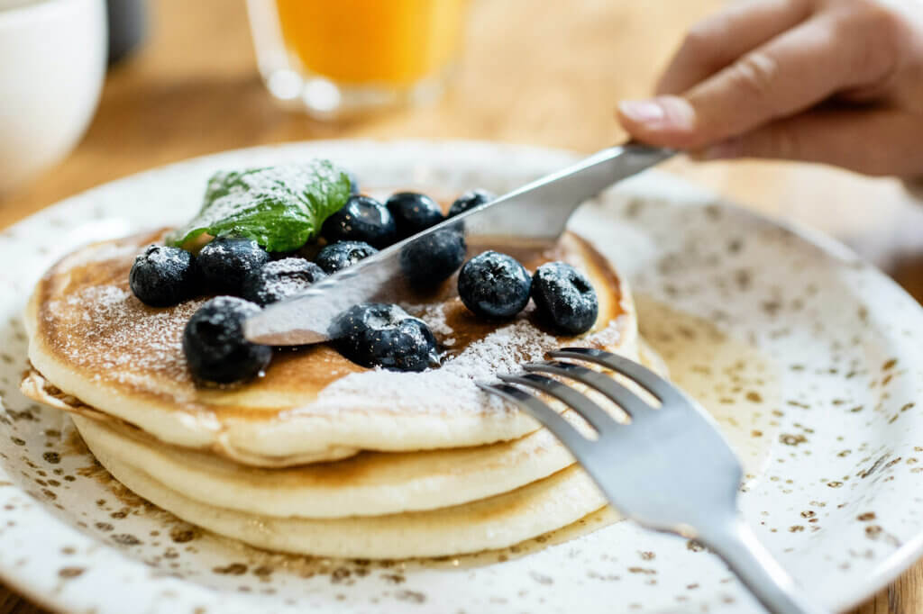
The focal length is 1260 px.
How far from the camera would you say the silver fork is?
=> 201mm
How far from the camera would you say the silver knife is?
=> 255mm
How far from the camera would you say the stack of pancake at <317, 419> is?
=> 209mm
How far from the camera would you say the blueberry at <384, 338> is?
=> 224mm
How far from the camera would you say the pancake at <337, 480> is?
=> 212mm
How far from the camera would you say the mint leaf sprig is?
=> 238mm
What distance separates the spot at <704, 317> from the camera?
=> 299mm
